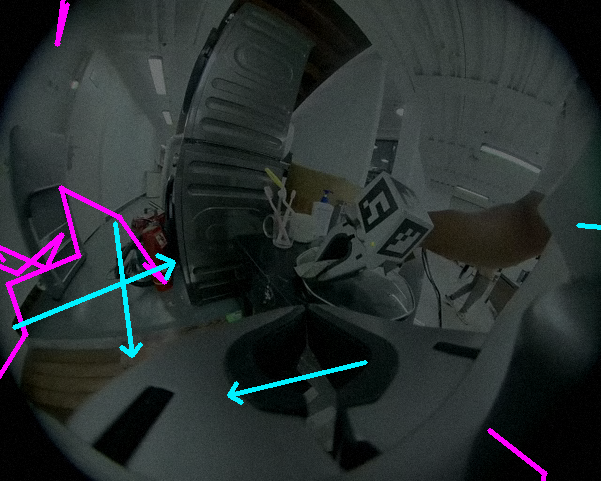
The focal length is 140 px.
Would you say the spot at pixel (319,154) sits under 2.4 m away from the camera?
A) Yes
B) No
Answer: A)
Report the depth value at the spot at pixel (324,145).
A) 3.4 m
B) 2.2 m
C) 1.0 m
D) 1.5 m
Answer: D)
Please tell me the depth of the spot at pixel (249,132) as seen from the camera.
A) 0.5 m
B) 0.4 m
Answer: A)
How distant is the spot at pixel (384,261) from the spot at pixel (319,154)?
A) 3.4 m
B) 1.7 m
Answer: B)
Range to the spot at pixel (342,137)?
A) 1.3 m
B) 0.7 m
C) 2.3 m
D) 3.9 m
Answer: A)
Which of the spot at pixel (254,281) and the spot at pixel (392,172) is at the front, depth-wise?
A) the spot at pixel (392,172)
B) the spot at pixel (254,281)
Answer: B)
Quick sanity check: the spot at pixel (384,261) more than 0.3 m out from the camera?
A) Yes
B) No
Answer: B)
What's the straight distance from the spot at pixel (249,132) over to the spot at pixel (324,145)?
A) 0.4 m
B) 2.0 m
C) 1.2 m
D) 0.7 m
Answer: C)
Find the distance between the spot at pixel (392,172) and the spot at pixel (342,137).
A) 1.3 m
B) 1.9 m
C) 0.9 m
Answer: C)
